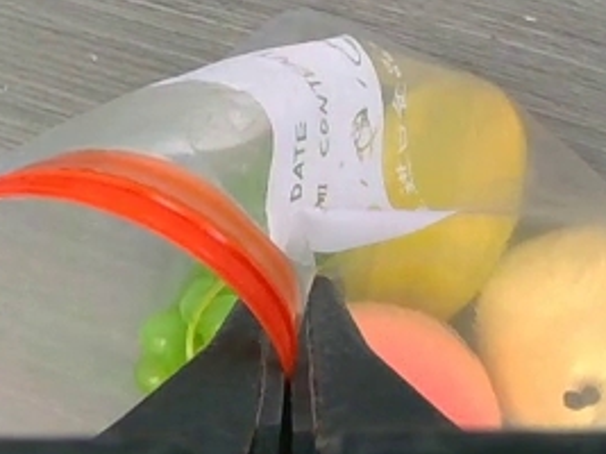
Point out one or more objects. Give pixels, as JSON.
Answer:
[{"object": "yellow fruit", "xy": [452, 164]}]

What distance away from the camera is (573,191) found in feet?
1.090

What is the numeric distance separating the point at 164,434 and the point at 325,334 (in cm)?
3.4

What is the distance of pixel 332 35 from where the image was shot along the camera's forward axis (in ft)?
1.173

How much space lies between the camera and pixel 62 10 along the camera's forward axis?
0.375 m

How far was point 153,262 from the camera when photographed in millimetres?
368

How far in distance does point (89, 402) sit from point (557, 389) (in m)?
0.190

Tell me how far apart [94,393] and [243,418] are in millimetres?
296

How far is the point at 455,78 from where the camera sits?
1.125ft

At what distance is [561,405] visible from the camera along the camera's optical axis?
0.279 meters

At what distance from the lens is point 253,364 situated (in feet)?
0.337

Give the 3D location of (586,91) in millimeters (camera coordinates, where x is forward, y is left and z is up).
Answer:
(342, -109, 52)

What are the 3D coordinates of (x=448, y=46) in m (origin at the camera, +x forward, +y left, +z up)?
(0.350, -0.057, 0.072)

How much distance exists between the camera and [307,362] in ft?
0.340

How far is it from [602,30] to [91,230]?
221 millimetres
